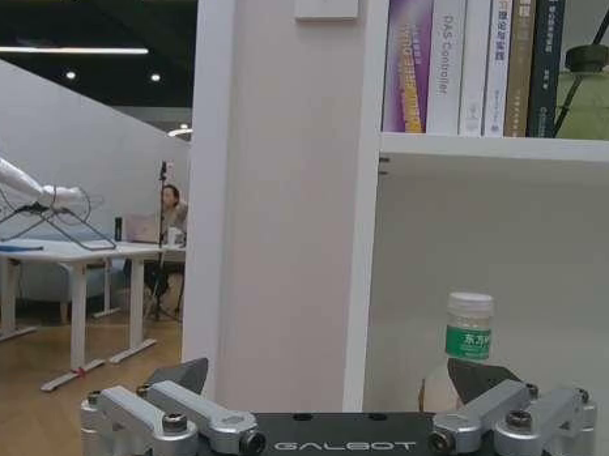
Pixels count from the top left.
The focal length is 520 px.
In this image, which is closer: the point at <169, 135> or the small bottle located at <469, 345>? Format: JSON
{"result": "small bottle located at <469, 345>"}
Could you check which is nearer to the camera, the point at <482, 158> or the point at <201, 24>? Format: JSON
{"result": "point at <482, 158>"}
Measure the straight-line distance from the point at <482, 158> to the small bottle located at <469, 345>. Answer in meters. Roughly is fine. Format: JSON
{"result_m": 0.17}
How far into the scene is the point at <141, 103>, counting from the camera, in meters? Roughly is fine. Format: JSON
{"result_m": 6.60}
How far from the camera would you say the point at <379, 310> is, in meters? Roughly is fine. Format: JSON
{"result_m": 0.69}
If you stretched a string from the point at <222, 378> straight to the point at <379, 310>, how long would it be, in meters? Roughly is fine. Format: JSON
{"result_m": 0.25}
